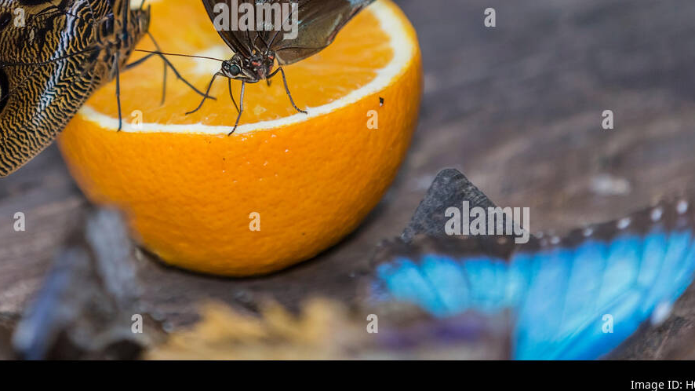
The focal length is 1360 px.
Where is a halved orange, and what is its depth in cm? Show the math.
Position in the image: (269, 144)
Edges: (76, 177), (416, 107)
Size in the image = √((416 − 76)² + (177 − 107)²) = 347 px
Physical size ≈ 7.7 cm
Depth = focal length × physical size / size in the image = 1360 × 7.7 / 347 = 30.2 cm
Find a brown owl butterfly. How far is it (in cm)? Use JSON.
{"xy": [10, 6], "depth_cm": 30.8}
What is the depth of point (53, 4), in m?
0.314
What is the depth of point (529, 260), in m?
0.265
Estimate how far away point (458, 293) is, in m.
0.260
